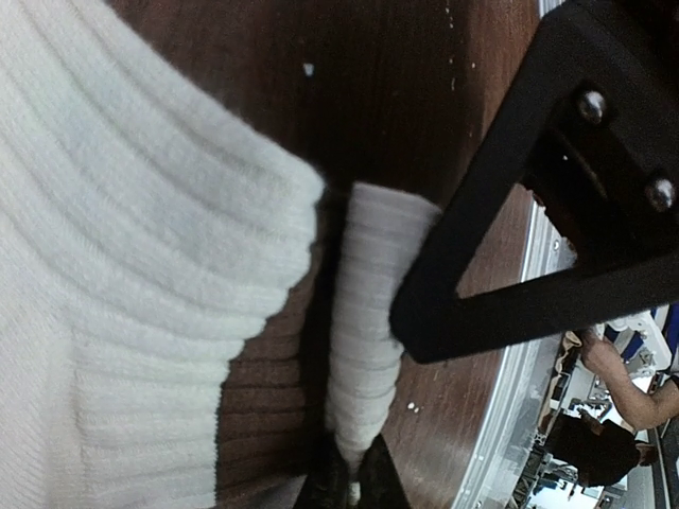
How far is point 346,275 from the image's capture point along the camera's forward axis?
7.7 centimetres

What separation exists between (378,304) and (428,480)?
0.16m

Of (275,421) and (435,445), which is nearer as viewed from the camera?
(275,421)

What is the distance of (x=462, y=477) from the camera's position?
0.772 ft

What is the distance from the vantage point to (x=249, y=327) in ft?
0.22

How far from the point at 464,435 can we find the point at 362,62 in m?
0.22

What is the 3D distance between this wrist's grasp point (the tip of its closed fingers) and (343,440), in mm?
14

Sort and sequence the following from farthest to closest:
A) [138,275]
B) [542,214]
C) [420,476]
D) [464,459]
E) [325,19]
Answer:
[542,214]
[464,459]
[420,476]
[325,19]
[138,275]

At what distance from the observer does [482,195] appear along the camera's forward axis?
0.211 ft

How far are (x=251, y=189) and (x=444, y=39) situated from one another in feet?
0.31

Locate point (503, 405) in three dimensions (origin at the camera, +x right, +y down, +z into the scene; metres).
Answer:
(0.133, 0.121, 0.272)

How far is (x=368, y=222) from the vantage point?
0.07 metres

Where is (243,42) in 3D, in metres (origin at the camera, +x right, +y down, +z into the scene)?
(-0.020, -0.042, 0.056)

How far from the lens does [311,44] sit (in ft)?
0.22

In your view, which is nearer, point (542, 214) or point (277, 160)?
point (277, 160)

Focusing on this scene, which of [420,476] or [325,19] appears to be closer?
[325,19]

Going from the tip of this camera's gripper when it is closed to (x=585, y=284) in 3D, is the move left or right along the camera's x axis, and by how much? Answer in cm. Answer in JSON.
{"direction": "right", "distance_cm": 4.3}

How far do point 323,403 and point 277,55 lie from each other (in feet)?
0.28

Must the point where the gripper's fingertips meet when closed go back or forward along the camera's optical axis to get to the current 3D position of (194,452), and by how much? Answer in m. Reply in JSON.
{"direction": "back", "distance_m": 0.032}

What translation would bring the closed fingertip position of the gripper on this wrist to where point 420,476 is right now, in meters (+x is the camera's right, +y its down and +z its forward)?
(0.037, 0.060, 0.072)

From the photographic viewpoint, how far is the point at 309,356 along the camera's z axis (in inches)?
3.33

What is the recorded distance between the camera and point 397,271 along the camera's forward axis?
0.242 ft

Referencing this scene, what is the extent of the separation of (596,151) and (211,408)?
93 millimetres

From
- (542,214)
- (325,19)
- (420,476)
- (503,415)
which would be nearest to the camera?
(325,19)

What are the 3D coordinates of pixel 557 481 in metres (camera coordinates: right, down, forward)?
(1.850, 1.919, 2.396)

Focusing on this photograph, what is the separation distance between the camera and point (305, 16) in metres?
0.06

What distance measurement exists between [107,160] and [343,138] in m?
0.05
